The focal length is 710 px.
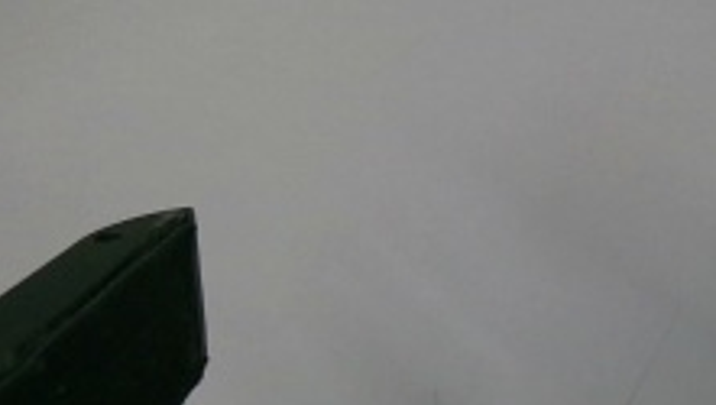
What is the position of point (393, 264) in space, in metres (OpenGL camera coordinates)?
(0.010, -0.016, -0.186)

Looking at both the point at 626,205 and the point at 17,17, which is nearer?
the point at 626,205

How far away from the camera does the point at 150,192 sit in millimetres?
227

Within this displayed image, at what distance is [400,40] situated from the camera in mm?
243

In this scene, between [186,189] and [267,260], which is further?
[186,189]

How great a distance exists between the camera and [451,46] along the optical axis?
234 mm

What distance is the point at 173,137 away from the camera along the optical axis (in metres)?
0.24

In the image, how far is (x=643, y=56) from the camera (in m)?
0.21

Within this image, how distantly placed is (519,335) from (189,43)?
0.570 ft

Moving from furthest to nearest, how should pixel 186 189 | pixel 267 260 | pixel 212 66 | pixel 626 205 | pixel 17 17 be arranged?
pixel 17 17 → pixel 212 66 → pixel 186 189 → pixel 267 260 → pixel 626 205

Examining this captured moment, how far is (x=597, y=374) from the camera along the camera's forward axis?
152 millimetres

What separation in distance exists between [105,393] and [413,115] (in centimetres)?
16.1

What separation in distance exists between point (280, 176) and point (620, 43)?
11.4 centimetres

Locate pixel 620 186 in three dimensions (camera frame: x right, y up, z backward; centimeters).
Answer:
(7.0, 0.4, -18.0)

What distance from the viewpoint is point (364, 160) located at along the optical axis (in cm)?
21.2

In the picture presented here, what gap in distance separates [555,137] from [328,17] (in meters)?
0.10

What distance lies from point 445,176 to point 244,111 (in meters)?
0.08

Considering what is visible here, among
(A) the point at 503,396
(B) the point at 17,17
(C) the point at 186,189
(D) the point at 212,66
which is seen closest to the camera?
(A) the point at 503,396

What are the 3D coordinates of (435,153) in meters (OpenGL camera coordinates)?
(0.023, 0.014, -0.206)

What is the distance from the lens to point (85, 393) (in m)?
0.07

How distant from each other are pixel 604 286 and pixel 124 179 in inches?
5.96

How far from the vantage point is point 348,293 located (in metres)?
0.18

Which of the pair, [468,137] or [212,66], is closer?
[468,137]
